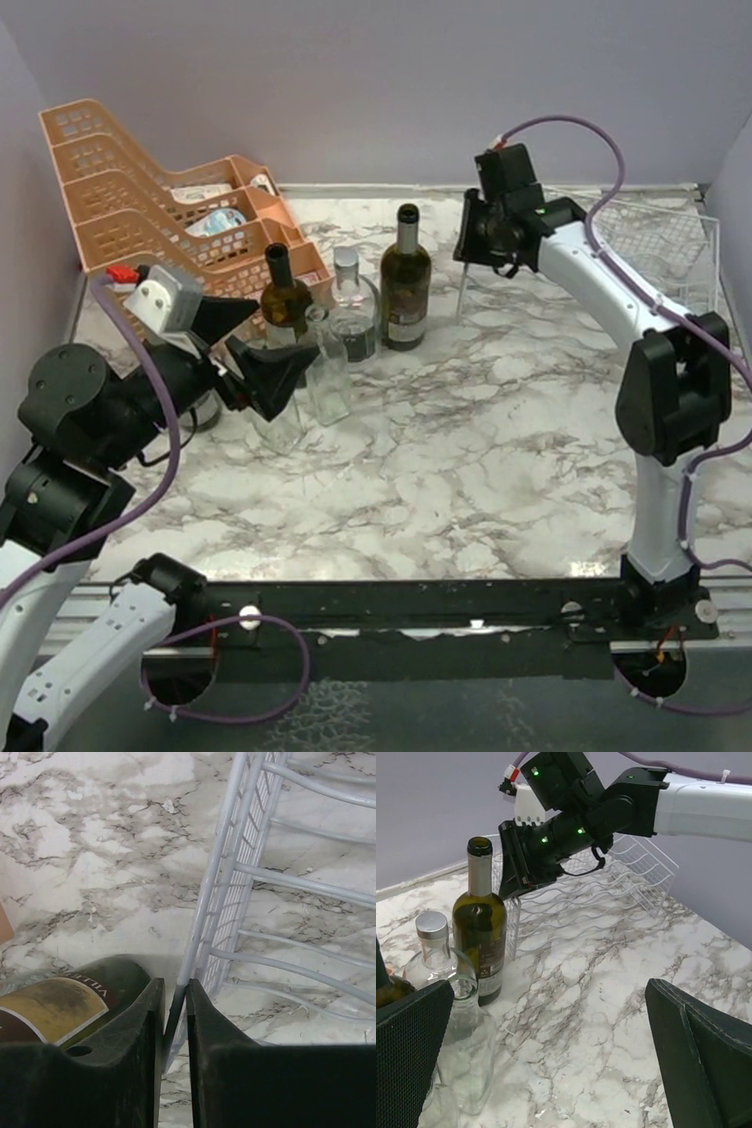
the labelled bottle at (479, 924) horizontal side vs hand ... left
